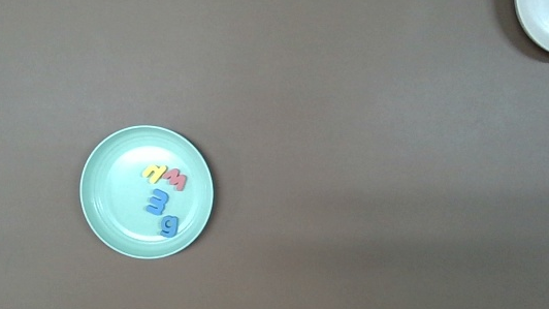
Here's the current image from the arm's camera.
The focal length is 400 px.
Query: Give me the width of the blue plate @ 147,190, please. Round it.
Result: About 20 cm
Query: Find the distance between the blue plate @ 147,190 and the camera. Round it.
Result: About 61 cm
